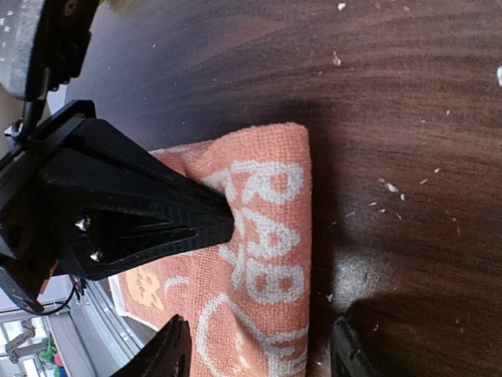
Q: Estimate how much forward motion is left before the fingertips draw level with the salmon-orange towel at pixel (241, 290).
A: About 0.011 meters, forward only.
